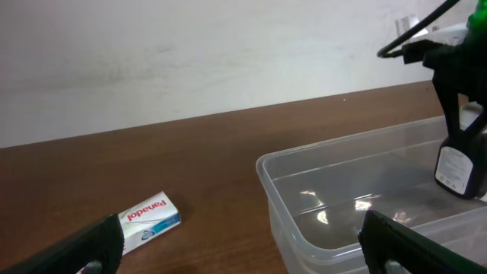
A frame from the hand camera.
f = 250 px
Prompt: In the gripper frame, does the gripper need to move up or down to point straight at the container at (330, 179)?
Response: To aim directly at the container at (330, 179), the end effector must shift, in its own frame, down.

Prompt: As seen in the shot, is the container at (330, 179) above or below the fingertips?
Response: In the shot, the container at (330, 179) is above the fingertips.

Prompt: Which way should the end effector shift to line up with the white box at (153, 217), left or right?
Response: Aligning the TCP with the white box requires a shift to the left.

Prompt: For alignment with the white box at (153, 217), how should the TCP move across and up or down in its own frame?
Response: The alignment correction needed for the white box at (153, 217) in the end effector's frame is 0.110 m left and 0.146 m down.

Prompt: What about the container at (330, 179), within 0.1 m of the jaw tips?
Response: No.

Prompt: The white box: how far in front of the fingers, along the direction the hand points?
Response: Along the tool axis, the white box sits beyond the tool tip by 0.155 m.

